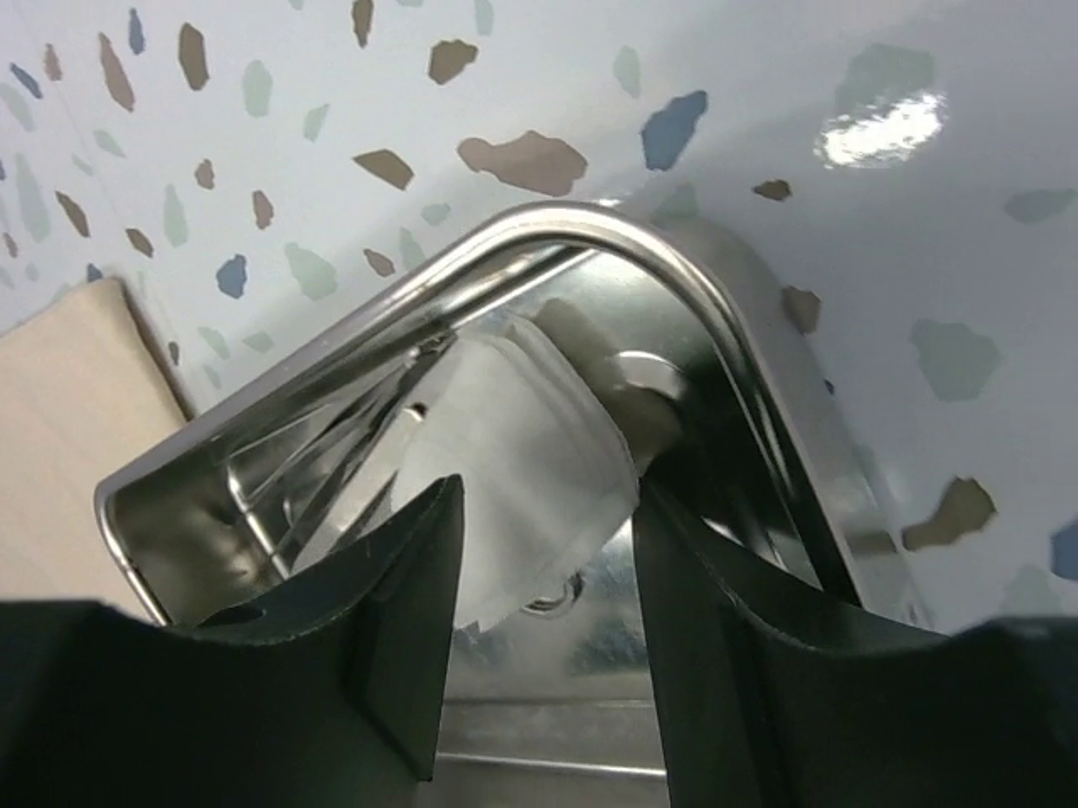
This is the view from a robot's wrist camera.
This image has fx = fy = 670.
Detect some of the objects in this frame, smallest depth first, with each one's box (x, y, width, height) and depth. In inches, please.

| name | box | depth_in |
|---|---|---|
| metal tray | [96, 204, 824, 601] | 5.3 |
| beige cloth | [0, 279, 184, 337] | 10.9 |

